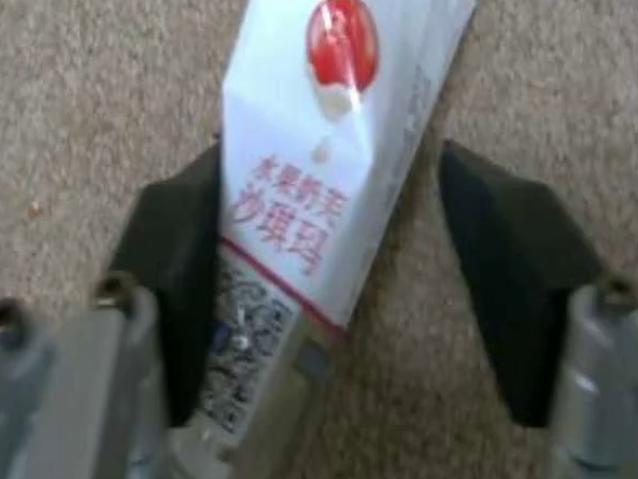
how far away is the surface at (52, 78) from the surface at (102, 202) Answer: 3.4 centimetres.
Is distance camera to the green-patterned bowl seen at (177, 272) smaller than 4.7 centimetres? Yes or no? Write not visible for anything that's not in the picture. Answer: not visible
